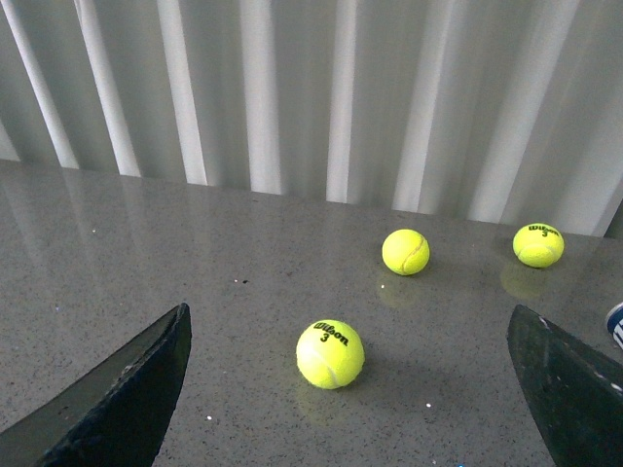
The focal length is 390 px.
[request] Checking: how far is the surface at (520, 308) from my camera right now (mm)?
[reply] 98 millimetres
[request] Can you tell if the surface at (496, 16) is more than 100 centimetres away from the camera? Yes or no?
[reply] no
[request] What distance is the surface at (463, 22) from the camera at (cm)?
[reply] 56.1 centimetres
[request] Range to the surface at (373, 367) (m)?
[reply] 0.414 metres
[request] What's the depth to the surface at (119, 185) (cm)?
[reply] 78.9 centimetres
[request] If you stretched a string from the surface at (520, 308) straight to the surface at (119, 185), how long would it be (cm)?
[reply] 83.1 centimetres
